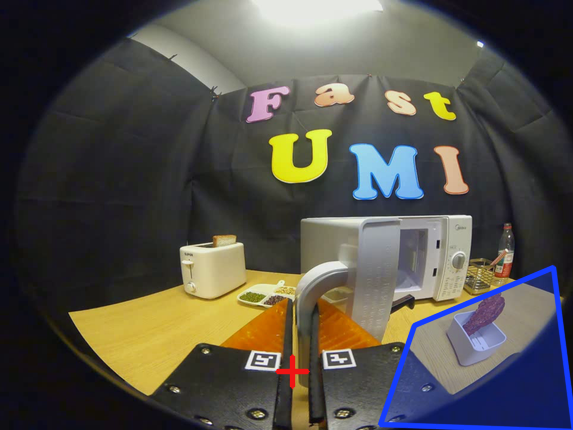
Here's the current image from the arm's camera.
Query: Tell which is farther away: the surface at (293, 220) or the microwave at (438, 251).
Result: surface at (293, 220)
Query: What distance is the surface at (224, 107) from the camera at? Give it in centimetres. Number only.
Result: 109.4
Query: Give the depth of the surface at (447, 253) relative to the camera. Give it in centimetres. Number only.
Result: 30.1
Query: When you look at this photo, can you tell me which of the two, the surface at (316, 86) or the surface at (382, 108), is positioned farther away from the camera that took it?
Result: surface at (316, 86)
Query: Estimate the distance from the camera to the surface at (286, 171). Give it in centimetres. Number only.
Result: 88.8
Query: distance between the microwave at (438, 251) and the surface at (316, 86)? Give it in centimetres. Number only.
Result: 119.6
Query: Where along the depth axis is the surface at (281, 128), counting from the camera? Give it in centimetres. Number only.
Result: 94.5
